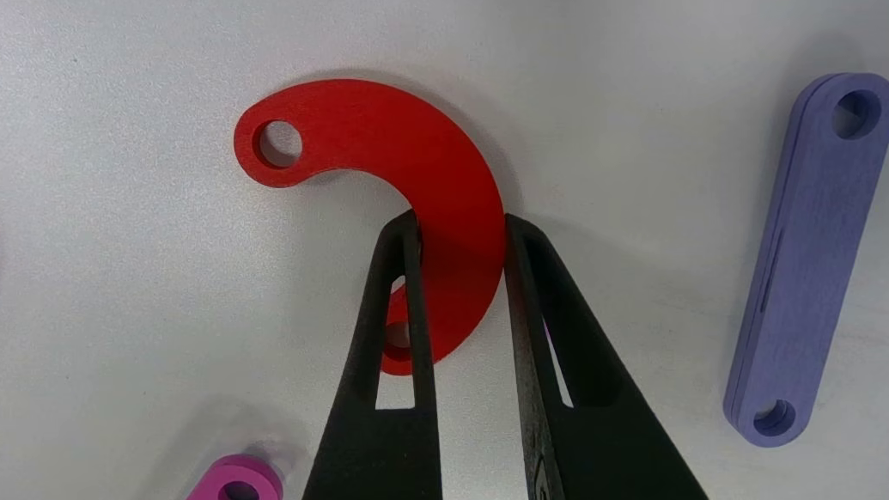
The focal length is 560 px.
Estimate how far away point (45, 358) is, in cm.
13.4
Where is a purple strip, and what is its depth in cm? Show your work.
Position in the image: (811, 259)
Endpoints: (753, 444), (855, 73)
Size in the image = sqrt((855 - 753)^2 + (444 - 73)^2) = 385 px
Physical size: about 8.7 cm
Distance from the camera = focal length * physical size / size in the image = 560 * 8.7 / 385 = 12.7 cm
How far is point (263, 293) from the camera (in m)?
0.13
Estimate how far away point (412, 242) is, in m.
0.11
